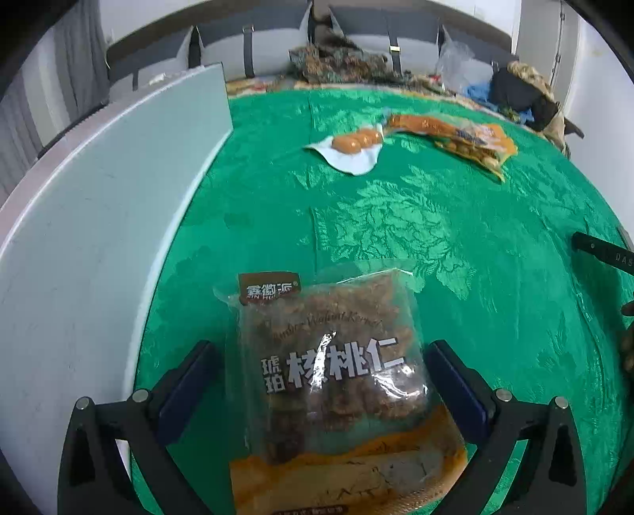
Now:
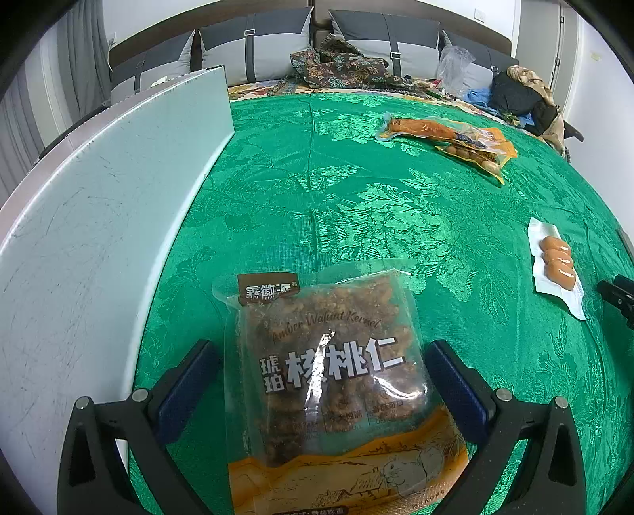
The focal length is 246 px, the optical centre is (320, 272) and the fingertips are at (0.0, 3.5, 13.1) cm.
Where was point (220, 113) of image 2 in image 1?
[218, 110]
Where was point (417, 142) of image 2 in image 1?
[417, 138]
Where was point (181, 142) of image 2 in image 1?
[175, 138]
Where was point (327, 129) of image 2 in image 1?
[326, 125]
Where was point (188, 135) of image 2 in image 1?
[183, 131]
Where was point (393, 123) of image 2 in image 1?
[392, 119]
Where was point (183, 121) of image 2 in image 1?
[177, 118]
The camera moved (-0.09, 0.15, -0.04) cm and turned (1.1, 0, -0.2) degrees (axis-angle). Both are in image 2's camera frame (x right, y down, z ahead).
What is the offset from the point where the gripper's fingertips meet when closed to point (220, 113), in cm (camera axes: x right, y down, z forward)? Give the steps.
In image 1: (218, 110)
Lens distortion: too large to triangulate
Depth ≈ 22.0 cm
Right of the camera ≈ -11.4 cm
Down from the camera ≈ -18.2 cm
From the fingertips = (right, down, depth) - fingertips = (-11.4, -18.2, 22.0) - (0.0, 3.5, 13.1) = (-11.4, -21.7, 8.9) cm
If I closed now, would that point be between the fingertips? no
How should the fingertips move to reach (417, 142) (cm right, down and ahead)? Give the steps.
In image 1: (417, 138)
Lens distortion: too large to triangulate
Depth ≈ 25.7 cm
Right of the camera ≈ 12.1 cm
Down from the camera ≈ -16.2 cm
From the fingertips = (right, down, depth) - fingertips = (12.1, -16.2, 25.7) - (0.0, 3.5, 13.1) = (12.1, -19.7, 12.6) cm
If I closed now, would that point be between the fingertips? no
